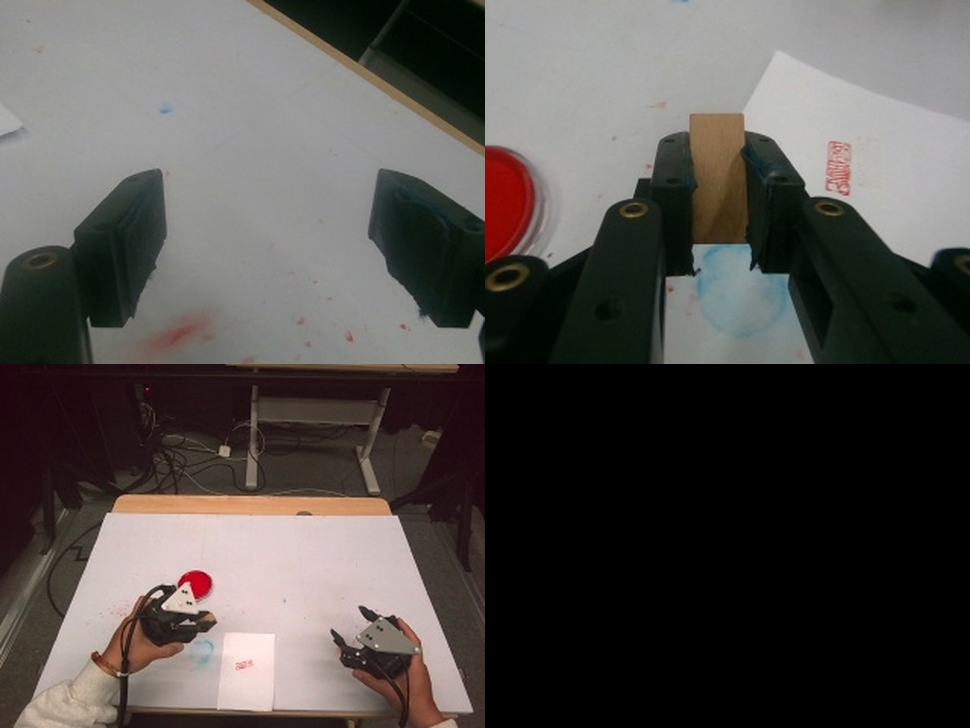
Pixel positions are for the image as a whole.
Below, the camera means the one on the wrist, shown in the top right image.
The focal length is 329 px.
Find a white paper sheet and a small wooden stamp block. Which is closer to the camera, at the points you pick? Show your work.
White paper sheet: at (908, 182), depth ≈ 18.5 cm
Small wooden stamp block: at (717, 178), depth ≈ 10.2 cm
Compare the depths: 10.2 < 18.5
Answer: small wooden stamp block
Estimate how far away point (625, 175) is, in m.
0.20
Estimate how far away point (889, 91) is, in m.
0.21
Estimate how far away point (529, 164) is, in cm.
20.0
